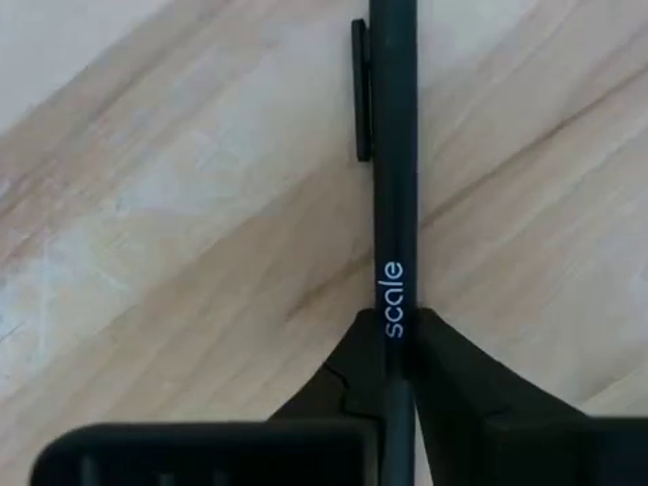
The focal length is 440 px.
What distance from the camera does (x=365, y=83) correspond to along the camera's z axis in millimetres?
82

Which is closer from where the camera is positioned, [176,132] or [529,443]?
[529,443]

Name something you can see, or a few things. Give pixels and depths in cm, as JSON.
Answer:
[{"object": "clip", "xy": [361, 87], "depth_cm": 8.1}, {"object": "black pen", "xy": [394, 162], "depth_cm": 8.3}]

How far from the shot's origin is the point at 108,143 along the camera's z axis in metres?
0.09

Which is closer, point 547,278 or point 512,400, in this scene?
point 512,400

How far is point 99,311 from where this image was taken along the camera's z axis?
92mm

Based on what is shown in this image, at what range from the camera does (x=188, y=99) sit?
8.4cm

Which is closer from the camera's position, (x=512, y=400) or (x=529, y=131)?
(x=512, y=400)

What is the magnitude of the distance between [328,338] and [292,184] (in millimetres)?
33

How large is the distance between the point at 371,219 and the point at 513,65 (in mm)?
40

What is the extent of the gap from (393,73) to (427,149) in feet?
0.05

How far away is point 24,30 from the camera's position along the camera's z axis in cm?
8.2

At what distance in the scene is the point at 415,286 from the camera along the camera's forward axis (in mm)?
88

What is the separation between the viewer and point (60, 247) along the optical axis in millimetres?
90

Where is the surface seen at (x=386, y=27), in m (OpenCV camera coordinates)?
(0.012, -0.039, 0.079)

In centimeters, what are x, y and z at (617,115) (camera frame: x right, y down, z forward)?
(5.9, -2.6, 8.4)

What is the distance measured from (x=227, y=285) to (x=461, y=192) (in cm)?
5.1

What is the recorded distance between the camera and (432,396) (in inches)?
3.06
